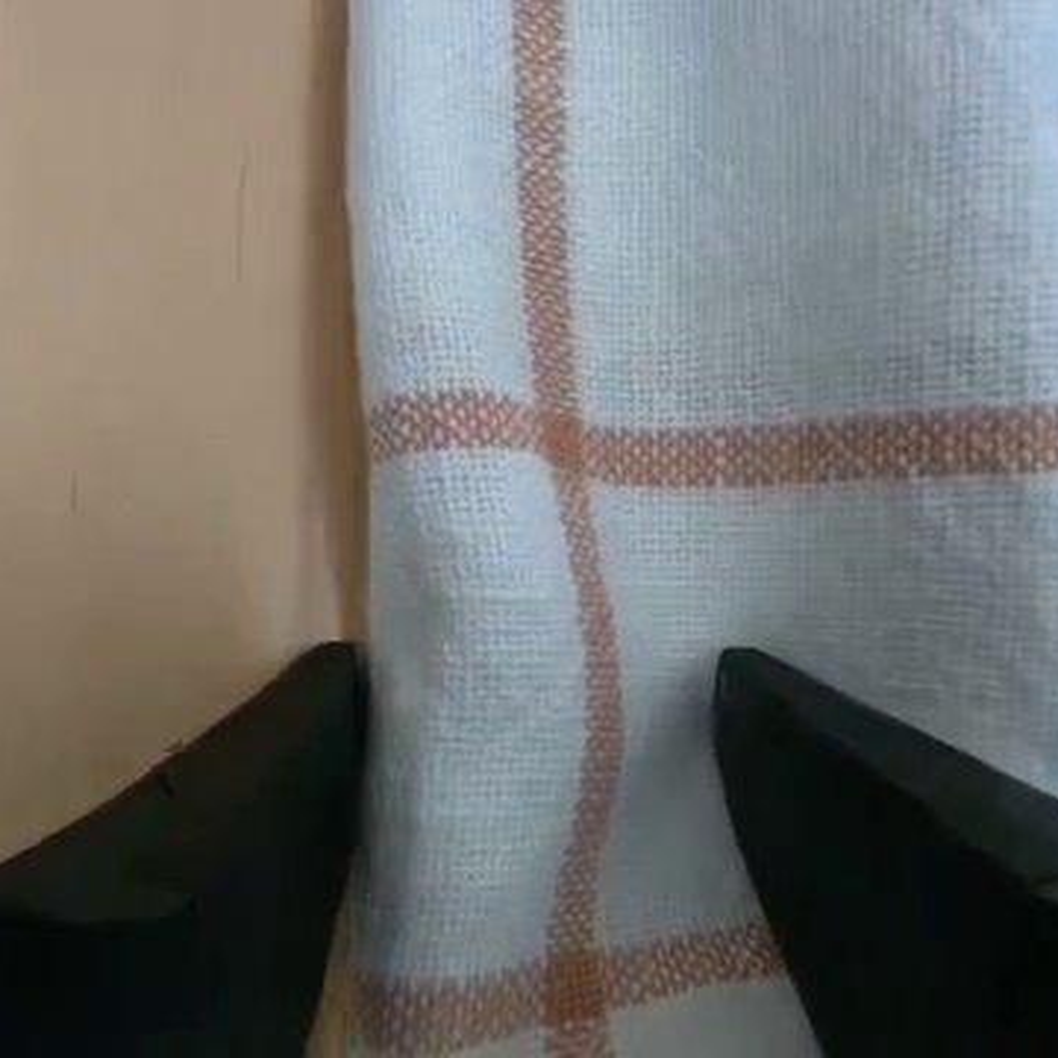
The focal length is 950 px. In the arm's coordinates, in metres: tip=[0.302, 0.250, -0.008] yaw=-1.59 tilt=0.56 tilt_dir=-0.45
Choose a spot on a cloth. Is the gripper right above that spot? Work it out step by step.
Cloth: pixel (539, 677)
Spot straight below the gripper: (550, 693)
Gap right in the picture ≈ -0.005 m
Gap up in the picture ≈ 0.002 m
Picture right, in the arm's axes = (cos(yaw), sin(yaw)) = (cos(-1.59), sin(-1.59)) = (-0.019, -1.000)
Picture up, in the arm's axes = (-sin(yaw), cos(yaw)) = (1.000, -0.019)
Move = gap right * picture right + gap up * picture up = -0.005 * (-0.019, -1.000) + 0.002 * (1.000, -0.019) = (0.002, 0.005) m
Goal = tip + move = (0.302, 0.250) + (0.002, 0.005) = (0.304, 0.255) m
Distance to move = sqrt(0.002^2 + 0.005^2) = 0.005 m
Lined up (within 0.02 m)? 0.005 < 0.02, so yes
